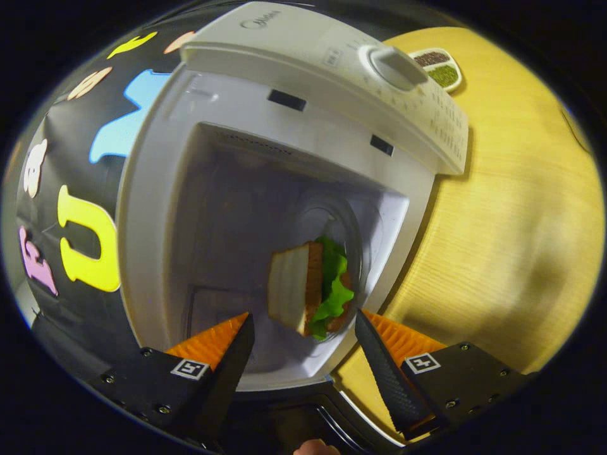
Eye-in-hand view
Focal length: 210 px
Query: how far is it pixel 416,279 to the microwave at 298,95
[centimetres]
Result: They're about 21.4 centimetres apart.
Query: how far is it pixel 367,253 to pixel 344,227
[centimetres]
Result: They're about 4.6 centimetres apart.
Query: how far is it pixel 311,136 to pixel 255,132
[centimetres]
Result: They're about 3.2 centimetres apart.
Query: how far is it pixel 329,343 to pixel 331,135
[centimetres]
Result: They're about 23.8 centimetres apart.
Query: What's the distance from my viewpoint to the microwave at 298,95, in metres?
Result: The microwave at 298,95 sits about 0.090 metres away.
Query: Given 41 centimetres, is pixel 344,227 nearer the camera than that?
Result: Yep.
